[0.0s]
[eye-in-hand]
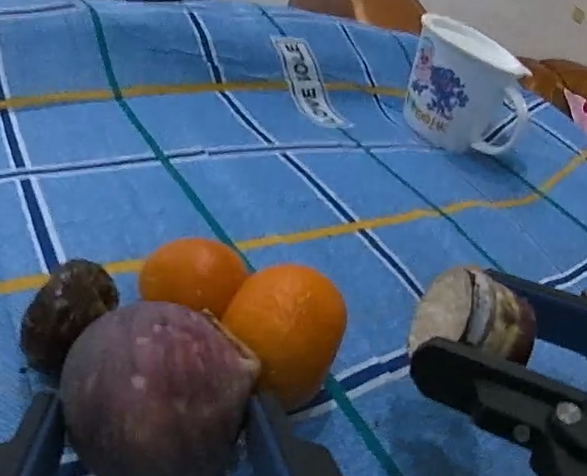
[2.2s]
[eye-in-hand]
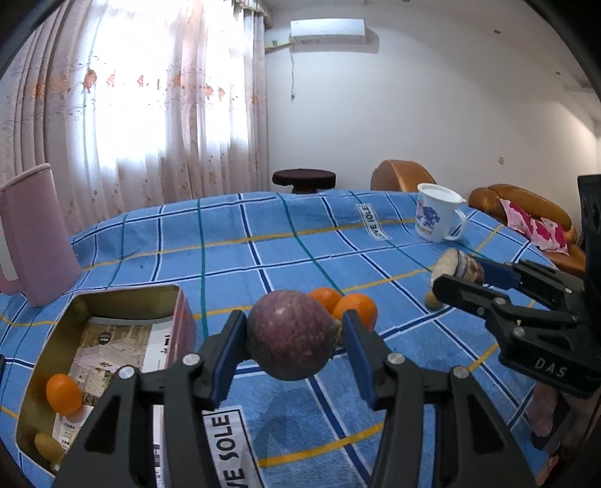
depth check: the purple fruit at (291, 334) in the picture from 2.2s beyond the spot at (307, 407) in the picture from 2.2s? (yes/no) No
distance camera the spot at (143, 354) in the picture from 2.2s 17.0 cm
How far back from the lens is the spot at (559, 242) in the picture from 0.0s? 33.4 cm
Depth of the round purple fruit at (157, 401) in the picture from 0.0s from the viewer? 9.5 cm
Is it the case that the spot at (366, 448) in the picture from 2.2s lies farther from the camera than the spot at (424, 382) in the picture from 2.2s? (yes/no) Yes
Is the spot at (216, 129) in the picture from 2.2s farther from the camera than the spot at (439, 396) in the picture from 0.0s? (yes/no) Yes
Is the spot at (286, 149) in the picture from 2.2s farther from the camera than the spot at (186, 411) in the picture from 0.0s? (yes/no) Yes
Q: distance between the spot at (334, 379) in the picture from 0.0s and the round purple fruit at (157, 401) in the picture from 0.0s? 9.1 cm
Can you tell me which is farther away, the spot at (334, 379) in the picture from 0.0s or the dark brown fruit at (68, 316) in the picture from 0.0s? The spot at (334, 379) in the picture from 0.0s
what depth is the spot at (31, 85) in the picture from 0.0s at 26.2 cm
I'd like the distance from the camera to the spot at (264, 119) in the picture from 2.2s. 206.4 cm
